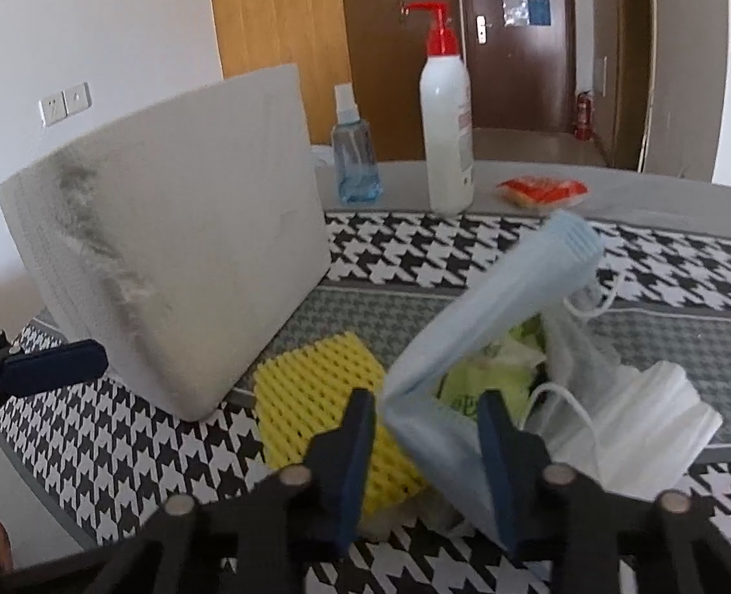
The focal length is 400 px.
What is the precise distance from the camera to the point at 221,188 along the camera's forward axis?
0.188 meters

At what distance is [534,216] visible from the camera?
1.101 ft

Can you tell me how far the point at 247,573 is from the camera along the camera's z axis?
0.052 metres

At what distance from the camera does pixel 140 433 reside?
0.205 metres

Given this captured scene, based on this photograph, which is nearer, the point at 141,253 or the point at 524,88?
the point at 141,253

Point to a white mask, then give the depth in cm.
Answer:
[651,407], 14.3 cm

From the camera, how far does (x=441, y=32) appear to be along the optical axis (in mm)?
275

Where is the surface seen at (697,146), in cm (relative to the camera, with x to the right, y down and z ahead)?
(113.8, -54.5, 95.5)

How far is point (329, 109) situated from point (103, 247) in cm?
140.0

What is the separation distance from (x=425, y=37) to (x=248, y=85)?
233.6 centimetres

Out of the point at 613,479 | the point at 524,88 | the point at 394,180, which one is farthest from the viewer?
the point at 524,88

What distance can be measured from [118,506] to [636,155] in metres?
2.905

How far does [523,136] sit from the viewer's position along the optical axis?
10.206 feet

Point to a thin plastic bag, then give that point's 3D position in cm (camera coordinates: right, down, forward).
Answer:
(581, 349), at (9.4, 2.4, 15.6)

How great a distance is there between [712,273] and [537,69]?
3588 millimetres

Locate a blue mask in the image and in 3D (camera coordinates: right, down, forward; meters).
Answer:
(490, 303), at (0.034, 0.002, 0.105)

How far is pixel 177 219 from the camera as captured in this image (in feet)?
0.547

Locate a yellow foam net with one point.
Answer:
(321, 388)

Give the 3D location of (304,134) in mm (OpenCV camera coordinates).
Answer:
(-42, -105, 243)

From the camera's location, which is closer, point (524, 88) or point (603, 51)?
point (603, 51)

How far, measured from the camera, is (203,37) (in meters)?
1.236

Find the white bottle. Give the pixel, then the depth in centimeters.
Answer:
[447, 129], 30.7 centimeters
